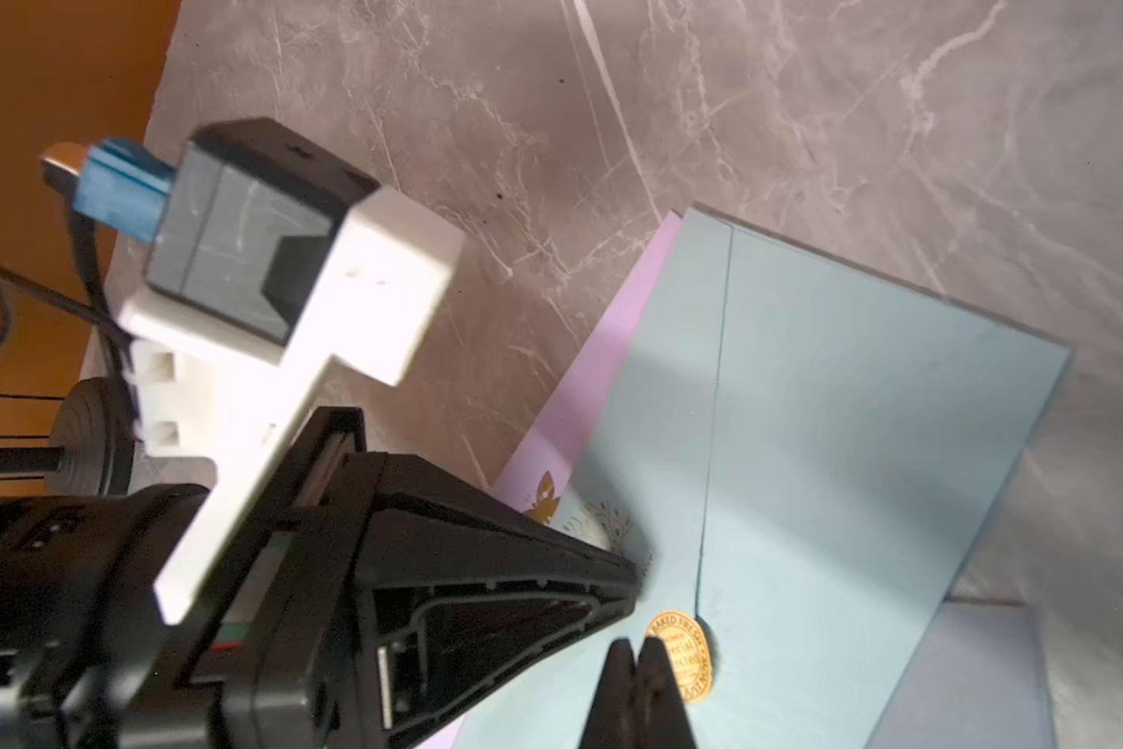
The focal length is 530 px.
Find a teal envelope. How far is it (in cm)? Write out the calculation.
Position in the image: (822, 409)
Edges: (560, 504), (908, 658)
Span in pixels = √((908 − 560)² + (658 − 504)²) = 381 px
True span ≈ 11.3 cm
Depth = focal length × true span / span in pixels = 530 × 11.3 / 381 = 15.7 cm
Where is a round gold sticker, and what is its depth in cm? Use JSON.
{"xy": [687, 647], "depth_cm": 16.0}
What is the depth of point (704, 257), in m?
0.176
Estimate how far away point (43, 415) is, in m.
0.457
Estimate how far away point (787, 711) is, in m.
0.146
